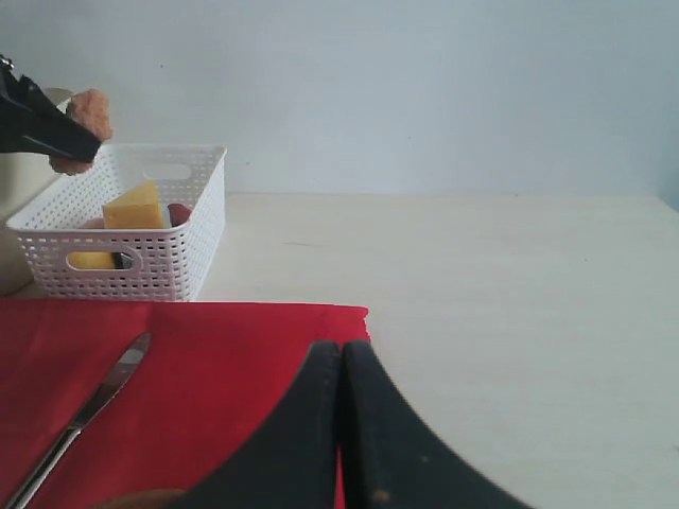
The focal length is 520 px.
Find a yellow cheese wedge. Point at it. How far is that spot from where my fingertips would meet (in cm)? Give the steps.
Where the fingertips would meet: at (344, 380), depth ≈ 12.0 cm
Yellow cheese wedge: at (133, 211), depth ≈ 46.5 cm
Ahead = object depth - fingertip depth = 46.5 - 12.0 = 34.5 cm
Right of the fingertips ≈ -18.2 cm
Down from the fingertips ≈ -5.3 cm
Straight-line distance = sqrt(ahead^2 + right^2 + down^2) = sqrt(34.5^2 + (-18.2)^2 + (-5.3)^2) = 39.4 cm
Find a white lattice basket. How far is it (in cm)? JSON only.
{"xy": [173, 257], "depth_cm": 43.8}
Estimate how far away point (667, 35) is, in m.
0.596
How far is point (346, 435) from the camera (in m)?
0.100
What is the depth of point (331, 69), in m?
0.623
